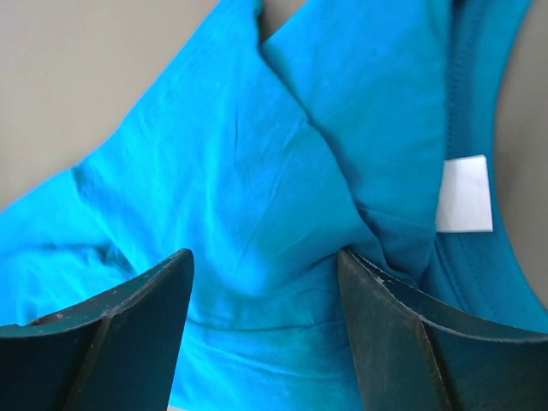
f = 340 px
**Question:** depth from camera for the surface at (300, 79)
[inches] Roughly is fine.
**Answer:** It's about 6in away.

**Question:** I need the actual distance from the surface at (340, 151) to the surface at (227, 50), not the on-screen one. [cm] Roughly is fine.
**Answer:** Roughly 7cm.

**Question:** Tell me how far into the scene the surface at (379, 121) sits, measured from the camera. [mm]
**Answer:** The surface at (379, 121) sits about 131mm away.

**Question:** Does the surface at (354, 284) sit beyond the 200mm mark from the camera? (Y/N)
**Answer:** N

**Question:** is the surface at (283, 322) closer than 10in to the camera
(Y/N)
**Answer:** Y

